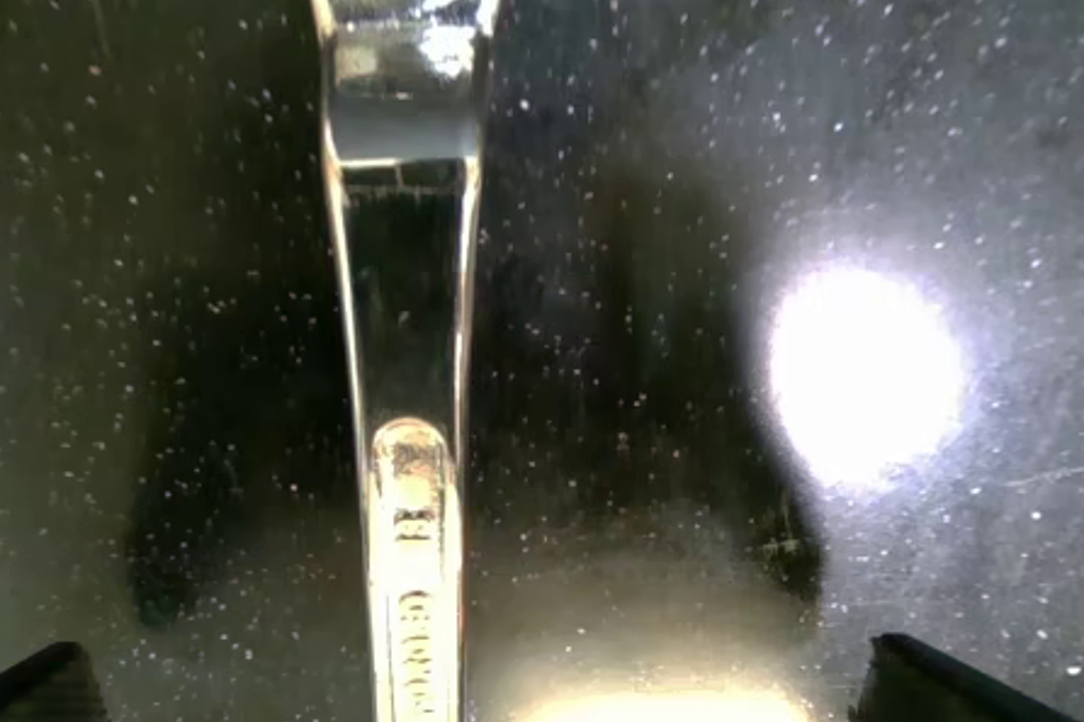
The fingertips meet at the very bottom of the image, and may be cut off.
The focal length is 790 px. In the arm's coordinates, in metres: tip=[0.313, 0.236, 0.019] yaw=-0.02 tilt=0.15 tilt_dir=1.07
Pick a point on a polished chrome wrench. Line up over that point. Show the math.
Polished chrome wrench: pixel (404, 10)
Spot straight below the gripper: (461, 649)
Gap right in the image ≈ -0.005 m
Gap up in the image ≈ 0.077 m
Image right, in the arm's axes = (cos(yaw), sin(yaw)) = (cos(-0.02), sin(-0.02)) = (1.000, -0.020)
Image up, in the arm's axes = (-sin(yaw), cos(yaw)) = (0.020, 1.000)
Move = gap right * image right + gap up * image up = -0.005 * (1.000, -0.020) + 0.077 * (0.020, 1.000) = (-0.003, 0.077) m
Goal = tip + move = (0.313, 0.236) + (-0.003, 0.077) = (0.310, 0.313) m
Distance to move = sqrt((-0.003)^2 + 0.077^2) = 0.077 m
Lined up already (within 0.02 m)? 0.077 >= 0.02, so no
